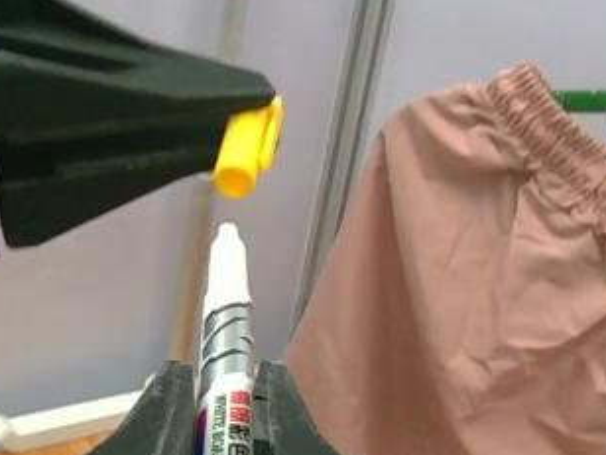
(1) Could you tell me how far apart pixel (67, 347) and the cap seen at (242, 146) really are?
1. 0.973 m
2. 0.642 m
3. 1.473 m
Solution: 2
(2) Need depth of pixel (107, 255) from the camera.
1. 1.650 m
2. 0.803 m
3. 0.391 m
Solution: 2
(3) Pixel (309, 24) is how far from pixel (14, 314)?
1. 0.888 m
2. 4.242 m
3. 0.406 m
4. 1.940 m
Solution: 3
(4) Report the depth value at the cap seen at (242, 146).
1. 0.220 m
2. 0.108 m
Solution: 1
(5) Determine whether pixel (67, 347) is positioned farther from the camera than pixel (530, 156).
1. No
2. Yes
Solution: 2
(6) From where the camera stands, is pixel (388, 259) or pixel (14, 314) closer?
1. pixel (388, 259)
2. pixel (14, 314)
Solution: 1
